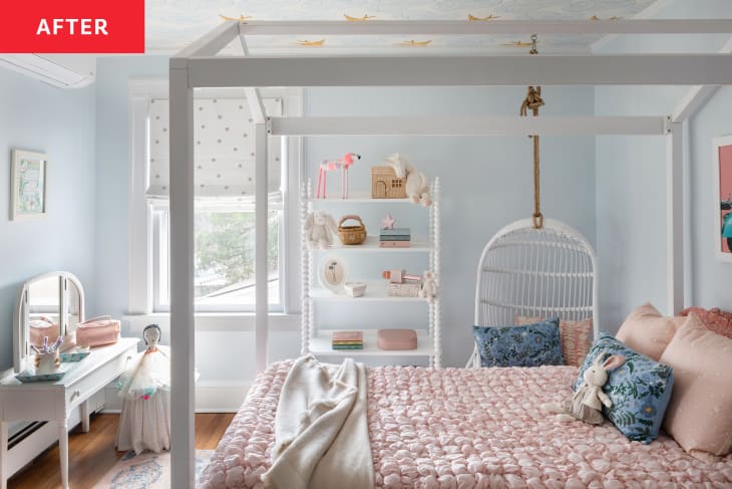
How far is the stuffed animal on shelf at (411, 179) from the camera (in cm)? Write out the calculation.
Opposite edges: (397, 153), (428, 206)
Physical size ≈ 36.8 cm
Apparent size = √((428 − 397)² + (206 − 153)²) = 61 px
Focal length ≈ 540 px
Depth = focal length × physical size / apparent size = 540 × 36.8 / 61 = 325.8 cm
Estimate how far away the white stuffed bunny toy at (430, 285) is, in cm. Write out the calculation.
Opposite edges: (432, 271), (428, 300)
Physical size ≈ 17.6 cm
Apparent size = √((432 − 428)² + (300 − 271)²) = 29 px
Depth = focal length × physical size / apparent size = 540 × 17.6 / 29 = 327.7 cm
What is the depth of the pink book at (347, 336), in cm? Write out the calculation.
Opposite edges: (332, 335), (363, 335)
Physical size ≈ 19.0 cm
Apparent size = 363 − 332 = 31 px
Depth = focal length × physical size / apparent size = 540 × 19.0 / 31 = 331.0 cm
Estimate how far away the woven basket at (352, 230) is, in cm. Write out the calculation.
Opposite edges: (352, 214), (352, 245)
Physical size ≈ 18.6 cm
Apparent size = 245 − 214 = 31 px
Depth = focal length × physical size / apparent size = 540 × 18.6 / 31 = 324.0 cm
